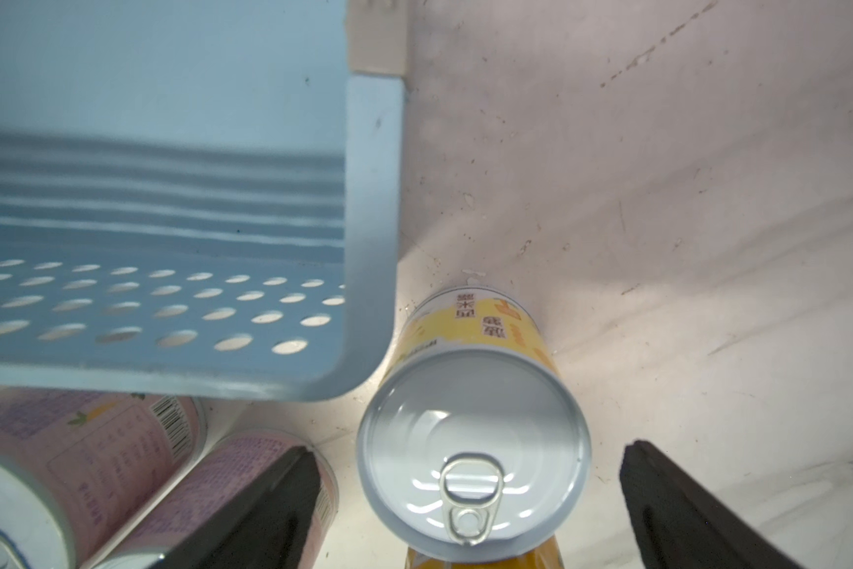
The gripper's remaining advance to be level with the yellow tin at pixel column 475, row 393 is 0.6 inches.
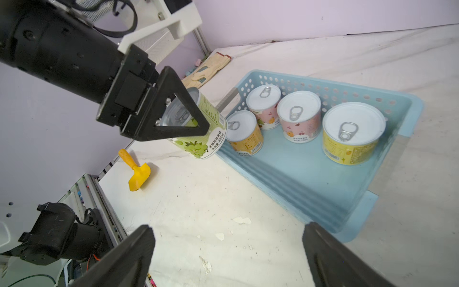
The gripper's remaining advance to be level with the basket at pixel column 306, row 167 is 7.1 inches.
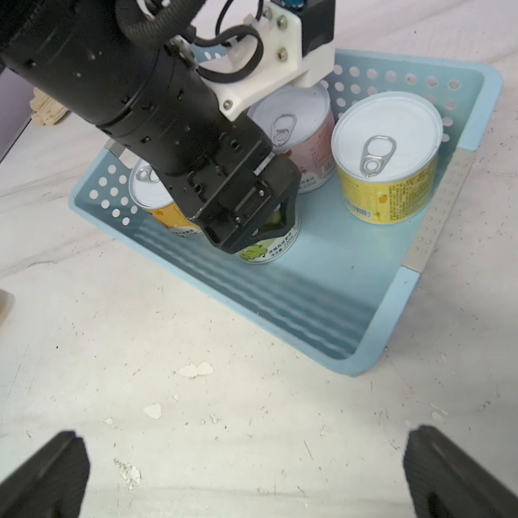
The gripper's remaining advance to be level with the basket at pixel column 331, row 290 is 7.0 inches.
